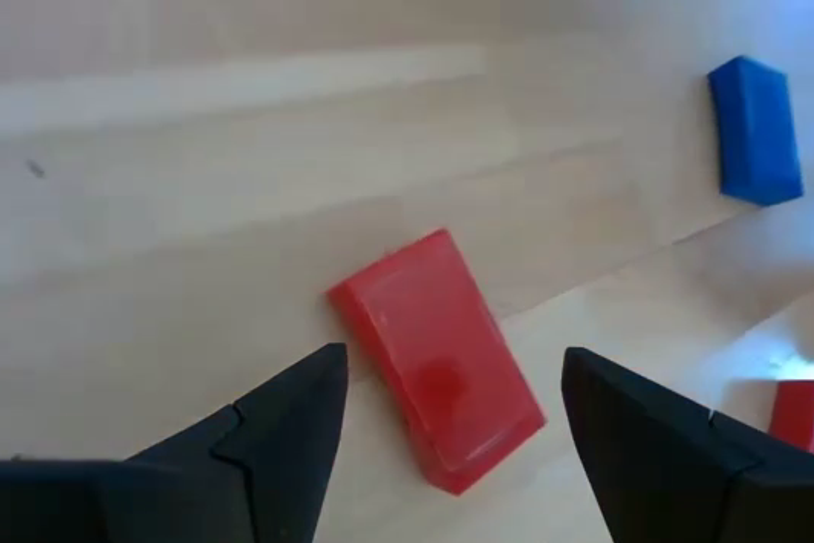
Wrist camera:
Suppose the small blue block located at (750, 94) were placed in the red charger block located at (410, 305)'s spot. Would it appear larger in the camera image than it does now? yes
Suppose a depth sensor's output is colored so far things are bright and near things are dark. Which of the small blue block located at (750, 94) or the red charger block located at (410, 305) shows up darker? the red charger block
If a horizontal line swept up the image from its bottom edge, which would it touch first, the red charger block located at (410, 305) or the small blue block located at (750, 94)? the red charger block
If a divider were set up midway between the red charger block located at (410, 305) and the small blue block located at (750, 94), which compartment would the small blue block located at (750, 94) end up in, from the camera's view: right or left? right
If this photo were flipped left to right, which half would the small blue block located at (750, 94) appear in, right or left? left
